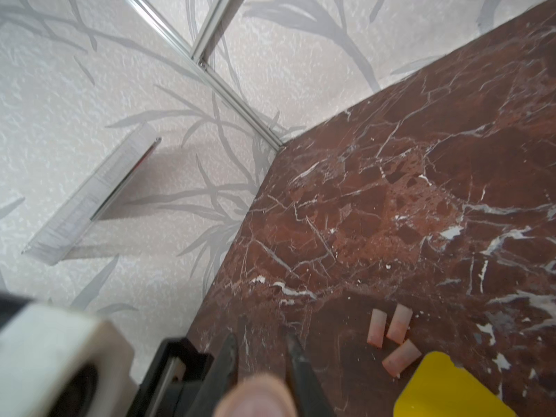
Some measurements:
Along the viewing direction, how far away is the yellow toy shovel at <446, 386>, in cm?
20.5 cm.

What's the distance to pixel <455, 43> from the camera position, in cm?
48.7 cm.

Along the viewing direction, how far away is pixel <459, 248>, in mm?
274 mm.

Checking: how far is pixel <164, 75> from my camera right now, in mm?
695 mm.

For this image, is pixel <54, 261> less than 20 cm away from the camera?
No.

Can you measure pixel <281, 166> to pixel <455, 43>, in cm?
46.1 cm.

